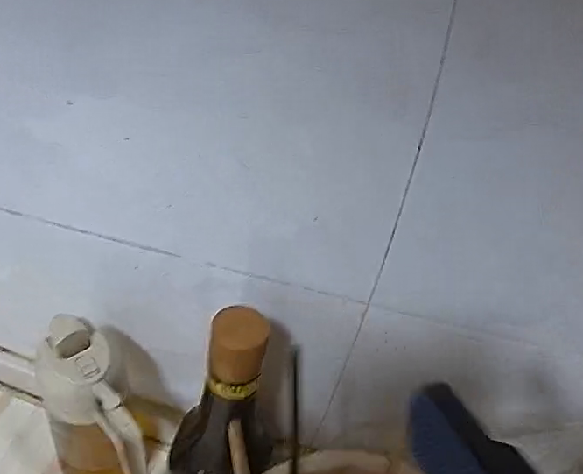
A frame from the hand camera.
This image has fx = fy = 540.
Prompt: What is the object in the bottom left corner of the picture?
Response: It is a jug with a whitish lid and handle and amber-coloured contents.

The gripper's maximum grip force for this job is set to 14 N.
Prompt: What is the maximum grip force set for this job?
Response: The maximum grip force is 14 N.

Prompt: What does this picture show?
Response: It shows a few containers, including a dark bottle and a jug with a pale top, standing against a light tiled wall.

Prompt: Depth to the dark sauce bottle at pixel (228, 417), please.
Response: 30.7 centimeters.

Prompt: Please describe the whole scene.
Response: A pale tiled wall with thin dark joint lines fills most of the view. Along the bottom are a jug with a whitish top and handle, a dark bottle with an orange-brown cap, and a thin dark upright stick. A blurry dark blue and black object sits at the lower right.

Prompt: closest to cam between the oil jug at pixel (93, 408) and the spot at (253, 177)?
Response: The spot at (253, 177).

